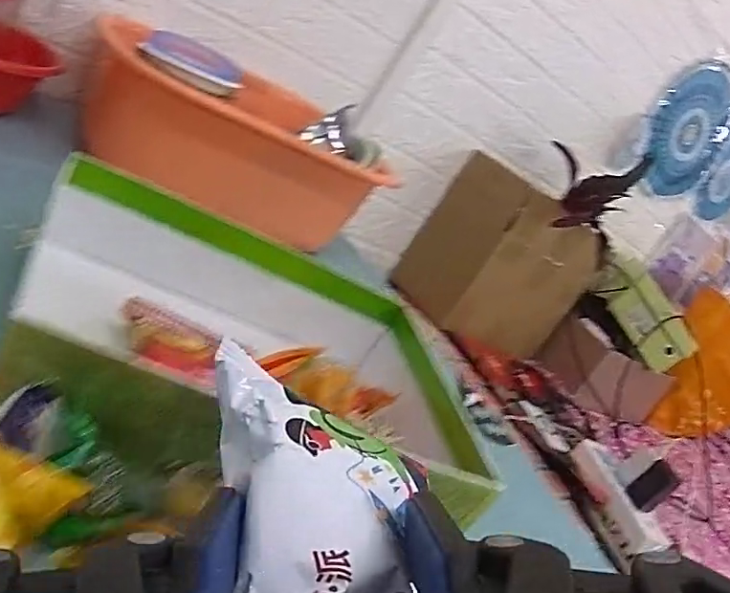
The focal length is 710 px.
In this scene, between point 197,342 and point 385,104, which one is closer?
point 197,342

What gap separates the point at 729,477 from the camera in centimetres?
140.1

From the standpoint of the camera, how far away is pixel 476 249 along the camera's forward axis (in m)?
1.009

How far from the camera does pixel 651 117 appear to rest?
1.185m

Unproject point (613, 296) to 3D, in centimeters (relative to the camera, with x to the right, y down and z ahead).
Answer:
(42.5, -0.3, 116.6)

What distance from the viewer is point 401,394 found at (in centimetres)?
49.5

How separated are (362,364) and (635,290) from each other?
75.0 cm

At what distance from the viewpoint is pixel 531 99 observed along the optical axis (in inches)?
41.10

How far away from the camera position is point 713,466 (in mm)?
1386

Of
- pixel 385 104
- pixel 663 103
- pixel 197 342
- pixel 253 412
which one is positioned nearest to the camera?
pixel 253 412

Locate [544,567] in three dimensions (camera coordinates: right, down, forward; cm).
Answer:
(2.5, 3.6, 8.9)

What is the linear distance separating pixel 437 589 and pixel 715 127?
56.19 inches

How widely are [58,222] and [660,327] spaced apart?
96.4 cm

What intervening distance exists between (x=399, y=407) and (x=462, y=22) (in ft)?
2.048

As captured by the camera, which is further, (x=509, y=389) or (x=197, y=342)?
(x=509, y=389)

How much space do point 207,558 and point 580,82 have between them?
1099 mm

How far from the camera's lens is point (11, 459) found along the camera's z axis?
21.5 cm

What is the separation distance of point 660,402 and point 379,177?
90.8 centimetres

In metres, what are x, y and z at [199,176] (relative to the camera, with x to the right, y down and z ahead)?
(-0.142, -0.105, 0.600)

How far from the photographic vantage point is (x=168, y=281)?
483mm

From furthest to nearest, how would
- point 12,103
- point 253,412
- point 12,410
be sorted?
point 12,103 > point 12,410 > point 253,412

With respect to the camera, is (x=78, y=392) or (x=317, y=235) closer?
(x=78, y=392)

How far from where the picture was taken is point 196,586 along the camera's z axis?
9.5 cm
